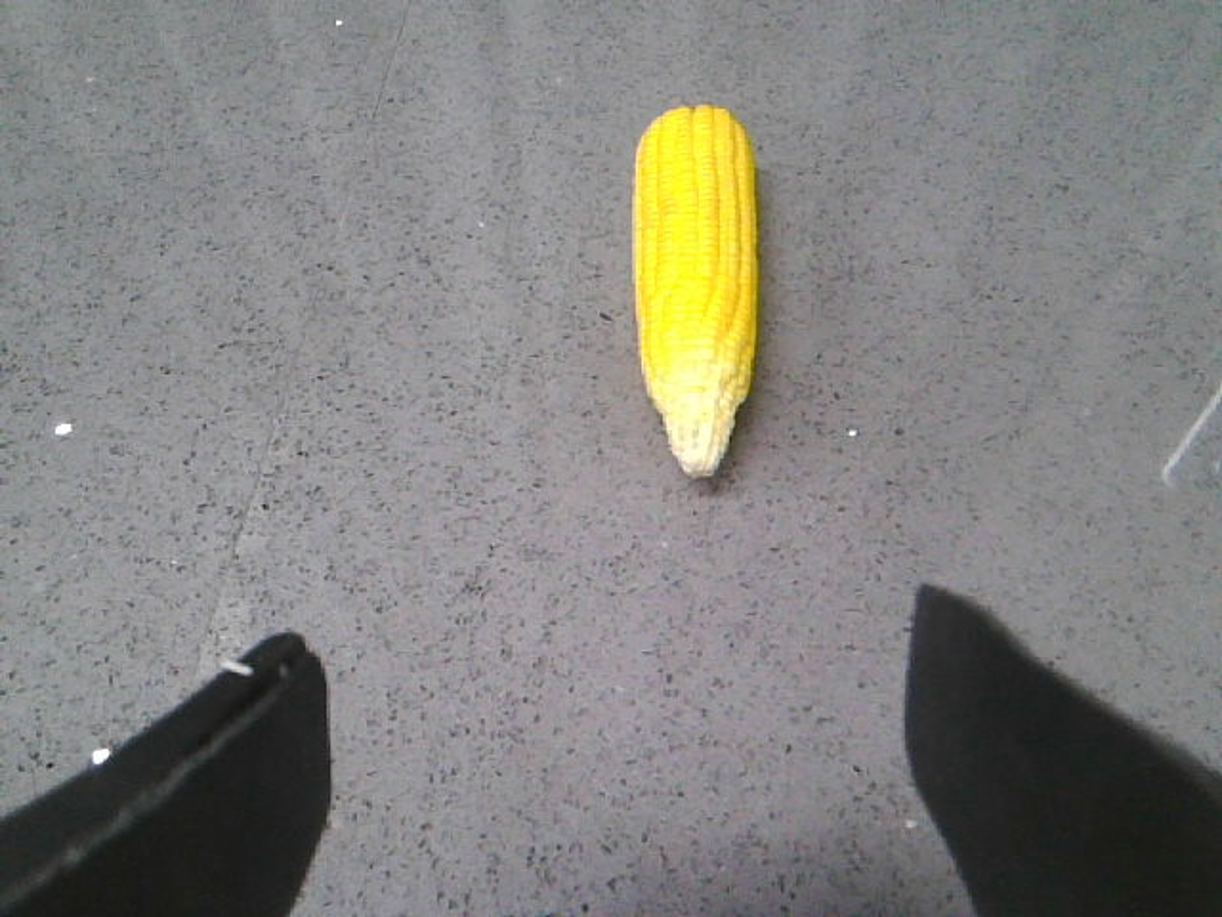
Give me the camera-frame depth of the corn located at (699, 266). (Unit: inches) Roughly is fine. 14 inches
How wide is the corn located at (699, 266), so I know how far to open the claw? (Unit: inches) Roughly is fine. 2 inches
